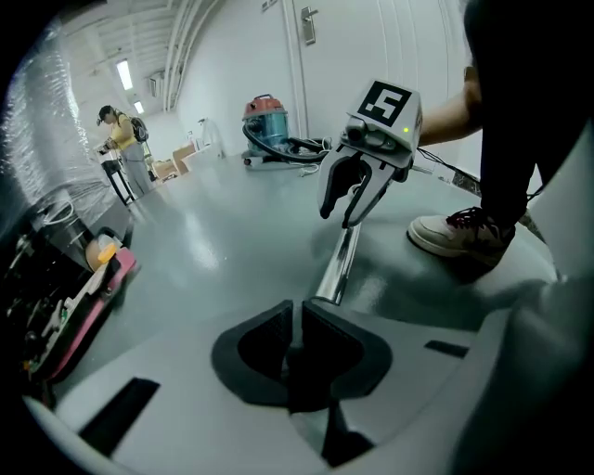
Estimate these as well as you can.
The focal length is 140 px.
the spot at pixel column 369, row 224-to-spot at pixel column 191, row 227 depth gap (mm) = 71
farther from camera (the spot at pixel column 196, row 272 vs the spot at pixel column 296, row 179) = spot at pixel column 296, row 179
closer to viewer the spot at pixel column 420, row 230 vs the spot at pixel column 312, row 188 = spot at pixel column 420, row 230
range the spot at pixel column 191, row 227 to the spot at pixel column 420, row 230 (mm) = 638
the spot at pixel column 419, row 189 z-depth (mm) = 469
